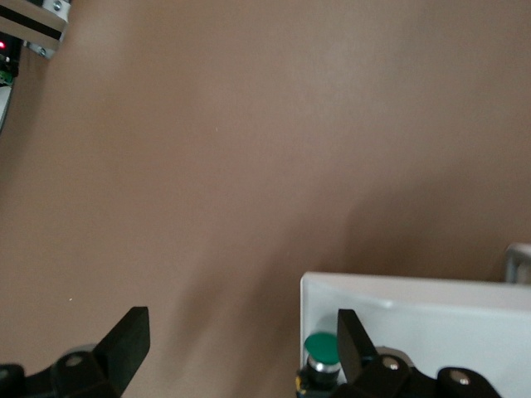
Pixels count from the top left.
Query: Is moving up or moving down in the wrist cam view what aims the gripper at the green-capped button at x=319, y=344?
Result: down
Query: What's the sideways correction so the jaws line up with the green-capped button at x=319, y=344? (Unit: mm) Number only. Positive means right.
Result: +59
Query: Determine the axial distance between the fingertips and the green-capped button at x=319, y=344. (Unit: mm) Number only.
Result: 112
